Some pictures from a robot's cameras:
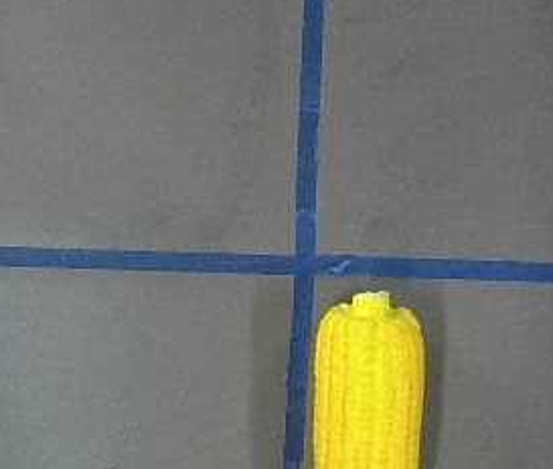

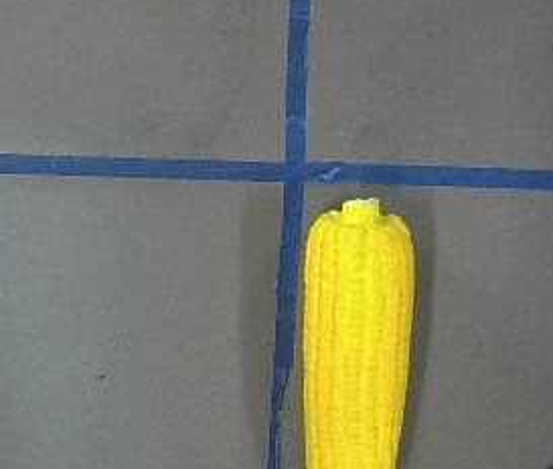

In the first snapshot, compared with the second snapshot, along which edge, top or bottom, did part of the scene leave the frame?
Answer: bottom
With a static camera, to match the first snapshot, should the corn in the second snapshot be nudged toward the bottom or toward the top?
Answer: toward the bottom
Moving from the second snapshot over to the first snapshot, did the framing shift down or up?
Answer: up
